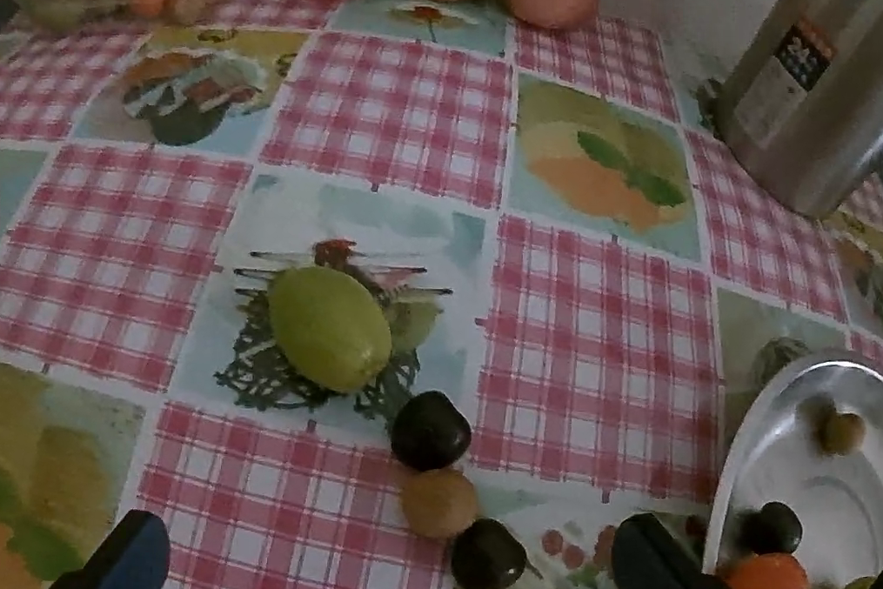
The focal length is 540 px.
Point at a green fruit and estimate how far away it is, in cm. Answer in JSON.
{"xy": [331, 328], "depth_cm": 18.4}
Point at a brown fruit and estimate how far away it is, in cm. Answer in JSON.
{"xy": [437, 500], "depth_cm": 17.5}
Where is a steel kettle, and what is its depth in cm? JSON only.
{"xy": [813, 123], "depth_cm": 22.5}
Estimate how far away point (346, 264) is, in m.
0.231
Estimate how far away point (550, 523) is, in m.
0.195
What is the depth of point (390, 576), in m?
0.184
